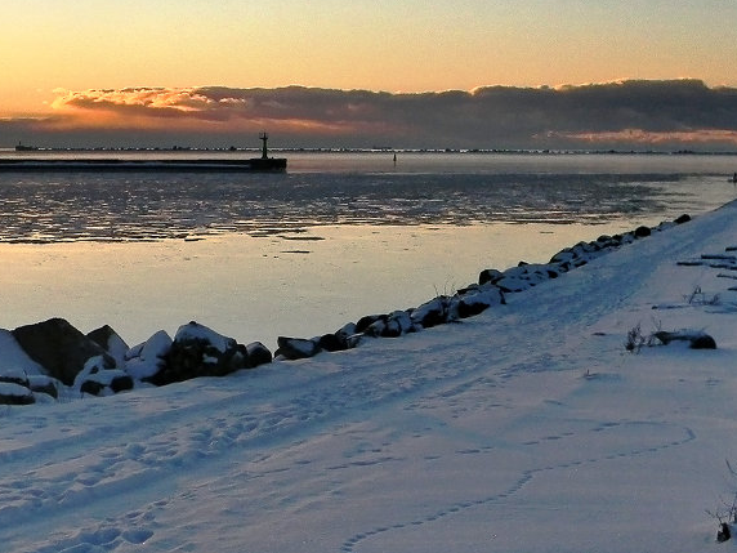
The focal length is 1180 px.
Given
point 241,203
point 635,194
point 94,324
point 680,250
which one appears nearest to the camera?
point 94,324

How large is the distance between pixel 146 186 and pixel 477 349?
45428 mm

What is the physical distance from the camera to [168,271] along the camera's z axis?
1879 cm

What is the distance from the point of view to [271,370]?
356 inches

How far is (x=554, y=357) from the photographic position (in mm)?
9733

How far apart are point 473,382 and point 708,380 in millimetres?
1596

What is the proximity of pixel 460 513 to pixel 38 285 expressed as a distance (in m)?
13.0

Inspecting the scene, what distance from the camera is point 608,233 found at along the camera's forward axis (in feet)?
95.1

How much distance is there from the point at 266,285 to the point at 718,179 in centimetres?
6320

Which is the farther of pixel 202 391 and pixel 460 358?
pixel 460 358

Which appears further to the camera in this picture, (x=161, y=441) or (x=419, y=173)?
(x=419, y=173)

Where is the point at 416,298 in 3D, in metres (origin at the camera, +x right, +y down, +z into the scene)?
(0.67, 0.31, 16.68)

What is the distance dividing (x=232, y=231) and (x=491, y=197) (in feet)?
64.0

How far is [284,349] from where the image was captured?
983cm

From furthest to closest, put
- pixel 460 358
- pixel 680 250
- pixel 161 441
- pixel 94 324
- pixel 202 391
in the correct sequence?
pixel 680 250, pixel 94 324, pixel 460 358, pixel 202 391, pixel 161 441

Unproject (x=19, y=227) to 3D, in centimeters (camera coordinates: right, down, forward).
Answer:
(-829, -117, 2761)

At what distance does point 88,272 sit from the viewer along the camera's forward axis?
1857cm

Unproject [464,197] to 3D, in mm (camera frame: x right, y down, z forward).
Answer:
(3464, -2858, 43659)

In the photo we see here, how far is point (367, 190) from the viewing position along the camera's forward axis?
4984 cm

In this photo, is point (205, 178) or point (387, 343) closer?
point (387, 343)

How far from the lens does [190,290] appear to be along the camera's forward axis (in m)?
16.5

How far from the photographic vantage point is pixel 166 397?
7.80m

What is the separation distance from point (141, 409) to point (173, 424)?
1.75 feet
